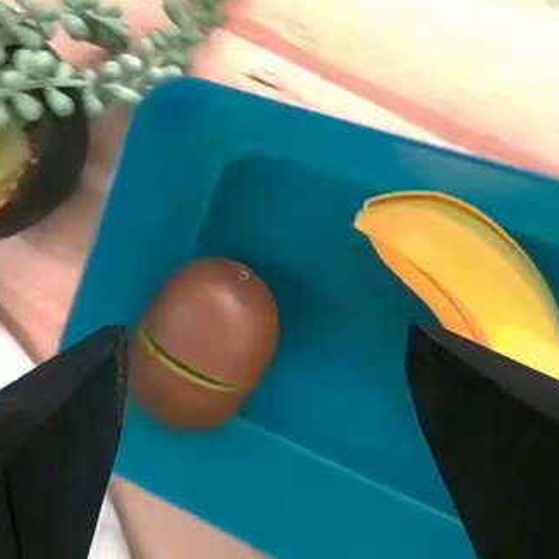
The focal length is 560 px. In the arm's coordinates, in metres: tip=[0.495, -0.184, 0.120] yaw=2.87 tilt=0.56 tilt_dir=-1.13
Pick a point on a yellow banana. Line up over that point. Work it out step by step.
Yellow banana: at (453, 255)
Going straight down, the gripper lands at: (362, 313)
Gap right in the picture ≈ 0.033 m
Gap up in the picture ≈ 0.022 m
Picture right, in the arm's axes = (cos(yaw), sin(yaw)) = (cos(2.87), sin(2.87)) = (-0.963, 0.268)
Picture up, in the arm's axes = (-sin(yaw), cos(yaw)) = (-0.268, -0.963)
Move = gap right × picture right + gap up × picture up = 0.033 × (-0.963, 0.268) + 0.022 × (-0.268, -0.963) = (-0.038, -0.012) m
Target = tip + move = (0.495, -0.184) + (-0.038, -0.012) = (0.457, -0.196) m
Distance to move = √((-0.038)² + (-0.012)²) = 0.040 m
Already lined up (within 0.02 m)? 0.040 ≥ 0.02, so no
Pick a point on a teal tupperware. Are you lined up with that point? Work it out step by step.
Teal tupperware: at (250, 174)
Going straight down, the gripper lands at: (362, 313)
Gap right in the picture ≈ -0.045 m
Gap up in the picture ≈ 0.057 m
Picture right, in the arm's axes = (cos(yaw), sin(yaw)) = (cos(2.87), sin(2.87)) = (-0.963, 0.268)
Picture up, in the arm's axes = (-sin(yaw), cos(yaw)) = (-0.268, -0.963)
Move = gap right × picture right + gap up × picture up = -0.045 × (-0.963, 0.268) + 0.057 × (-0.268, -0.963) = (0.028, -0.067) m
Target = tip + move = (0.495, -0.184) + (0.028, -0.067) = (0.523, -0.251) m
Distance to move = √(0.028² + (-0.067)²) = 0.073 m
Lined up (within 0.02 m)? 0.073 ≥ 0.02, so no
